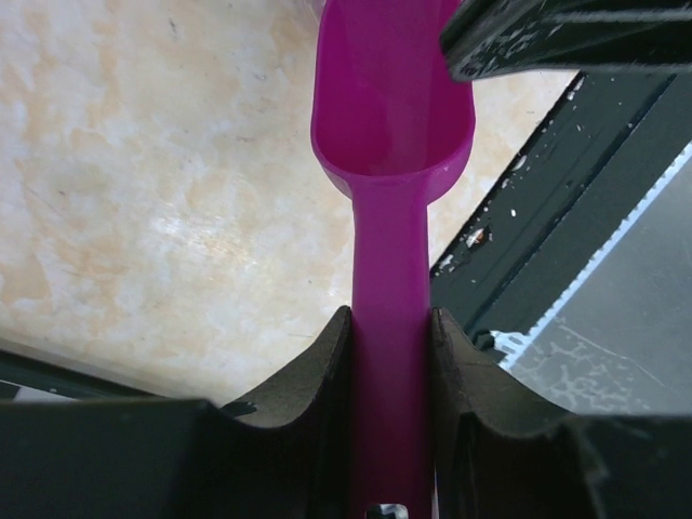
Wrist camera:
the depth at pixel (241, 426)? (in centimetres) Round it. Answer: 4 centimeters
How far is pixel (690, 220) from where the picture was taken? (in centimetres) Round it. Answer: 38 centimeters
Judging from the image, how far is pixel (690, 220) from pixel (478, 447)? (in centimetres) Round it. Answer: 44 centimeters
Estimate depth: pixel (24, 58). (in centimetres) Round it. Answer: 27 centimeters
Which one is closer up, pixel (559, 276) or pixel (478, 447)? Answer: pixel (478, 447)
